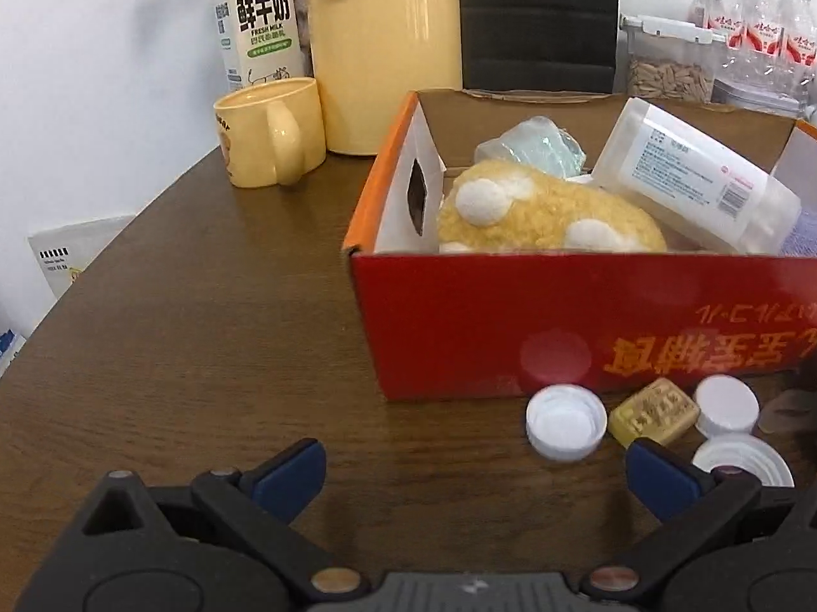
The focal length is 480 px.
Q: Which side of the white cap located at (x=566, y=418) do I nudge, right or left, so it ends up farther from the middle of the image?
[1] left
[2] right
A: 1
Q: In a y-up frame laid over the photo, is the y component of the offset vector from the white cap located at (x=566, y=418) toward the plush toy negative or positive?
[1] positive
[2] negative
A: 1
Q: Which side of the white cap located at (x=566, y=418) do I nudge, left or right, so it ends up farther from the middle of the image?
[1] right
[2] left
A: 2
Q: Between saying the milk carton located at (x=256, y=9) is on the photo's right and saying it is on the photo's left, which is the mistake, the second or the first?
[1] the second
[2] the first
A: 2
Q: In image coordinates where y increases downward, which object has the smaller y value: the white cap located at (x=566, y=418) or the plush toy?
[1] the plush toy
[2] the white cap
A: 1
